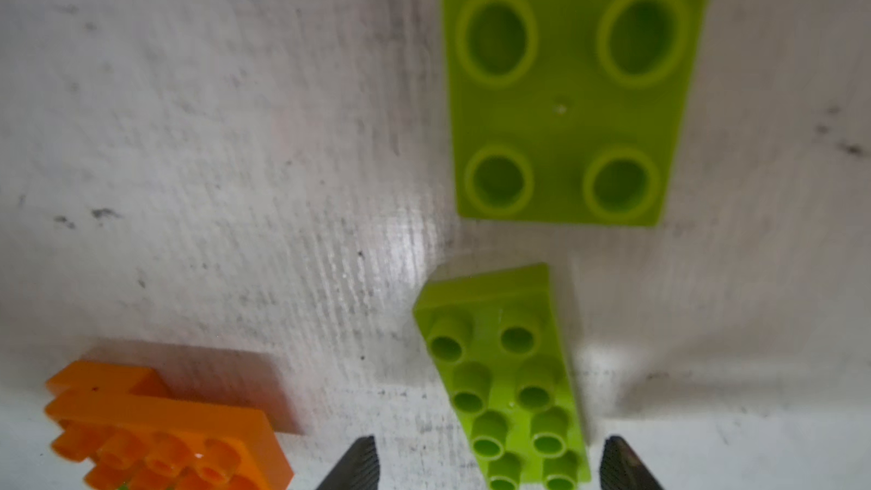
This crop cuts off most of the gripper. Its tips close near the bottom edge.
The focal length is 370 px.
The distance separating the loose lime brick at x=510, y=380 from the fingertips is 1 inch.
